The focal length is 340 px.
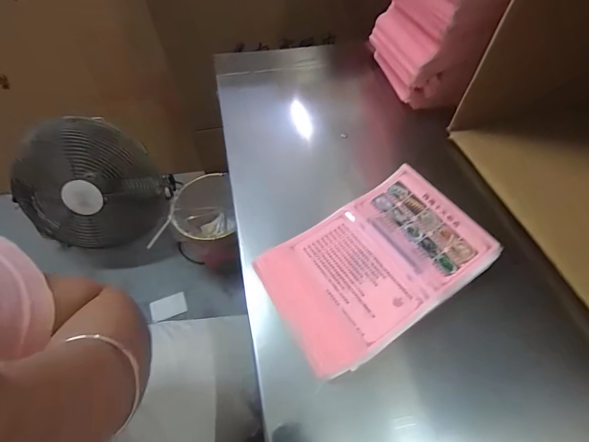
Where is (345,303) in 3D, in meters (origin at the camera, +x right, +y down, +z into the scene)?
(0.045, 0.072, 0.298)

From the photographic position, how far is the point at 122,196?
116.6 centimetres

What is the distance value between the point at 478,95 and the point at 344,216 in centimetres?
20.7

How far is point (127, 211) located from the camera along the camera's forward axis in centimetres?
109.4

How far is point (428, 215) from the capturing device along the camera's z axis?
0.344 metres

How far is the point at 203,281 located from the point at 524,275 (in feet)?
2.829

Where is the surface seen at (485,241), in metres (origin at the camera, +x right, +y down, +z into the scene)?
(0.178, 0.020, 0.317)

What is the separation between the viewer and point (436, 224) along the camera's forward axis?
339 millimetres

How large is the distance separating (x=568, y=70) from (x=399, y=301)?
0.922 ft

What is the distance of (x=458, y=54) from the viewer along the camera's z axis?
394mm

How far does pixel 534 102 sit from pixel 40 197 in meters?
1.038

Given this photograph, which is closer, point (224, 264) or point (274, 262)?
point (274, 262)

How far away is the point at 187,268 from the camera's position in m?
1.076

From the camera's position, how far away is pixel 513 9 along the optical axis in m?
0.305

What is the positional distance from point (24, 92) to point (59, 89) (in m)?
0.089

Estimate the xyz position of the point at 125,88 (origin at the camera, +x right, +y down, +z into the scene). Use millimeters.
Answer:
(-563, -443, 1133)

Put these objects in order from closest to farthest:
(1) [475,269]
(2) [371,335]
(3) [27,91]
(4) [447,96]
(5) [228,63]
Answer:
(2) [371,335], (1) [475,269], (4) [447,96], (5) [228,63], (3) [27,91]

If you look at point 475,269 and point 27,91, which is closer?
point 475,269

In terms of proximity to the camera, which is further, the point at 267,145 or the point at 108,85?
the point at 108,85

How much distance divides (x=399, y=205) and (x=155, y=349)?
35.3cm

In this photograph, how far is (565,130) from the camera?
373mm

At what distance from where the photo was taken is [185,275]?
1.062 m

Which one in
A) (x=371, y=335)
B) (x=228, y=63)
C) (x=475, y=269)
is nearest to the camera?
(x=371, y=335)
